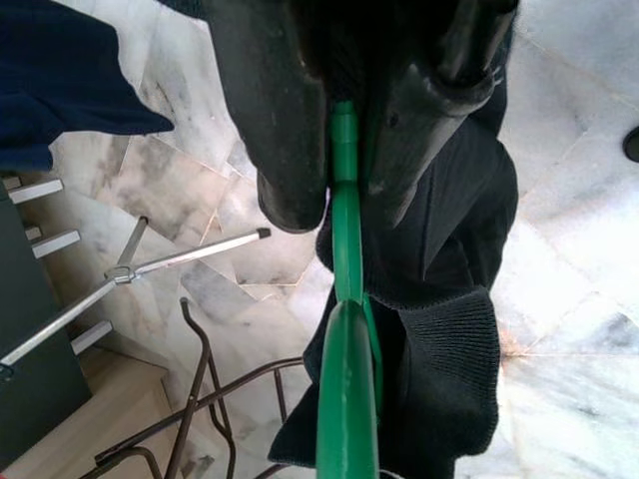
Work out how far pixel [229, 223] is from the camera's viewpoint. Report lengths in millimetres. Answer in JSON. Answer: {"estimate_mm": 1067}
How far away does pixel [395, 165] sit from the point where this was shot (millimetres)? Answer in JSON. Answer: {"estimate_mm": 68}
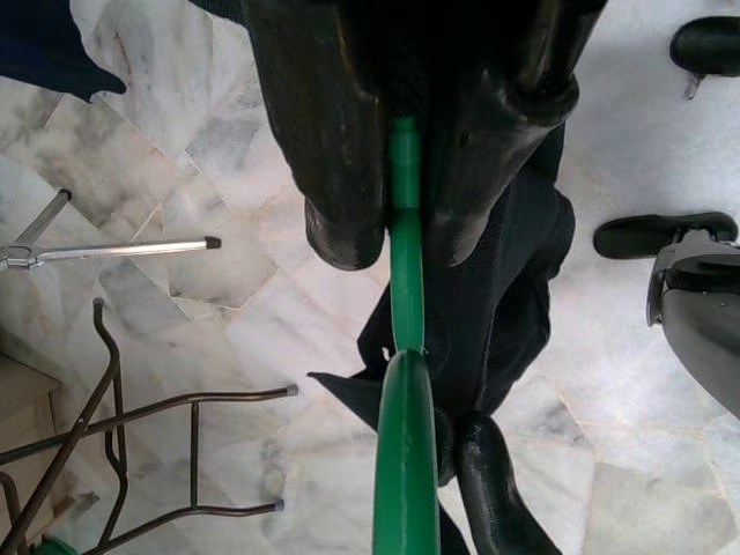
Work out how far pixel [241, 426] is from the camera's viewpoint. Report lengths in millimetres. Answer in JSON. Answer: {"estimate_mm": 1177}
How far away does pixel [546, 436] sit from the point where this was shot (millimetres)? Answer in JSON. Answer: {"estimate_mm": 896}
